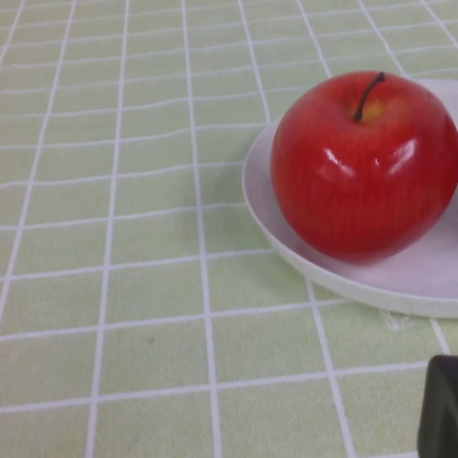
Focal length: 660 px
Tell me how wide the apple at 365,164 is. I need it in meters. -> Best guess: 0.081 meters.
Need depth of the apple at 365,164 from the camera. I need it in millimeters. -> Estimated at 262 millimeters.
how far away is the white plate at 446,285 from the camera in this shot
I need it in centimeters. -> The depth is 29.7 centimeters.
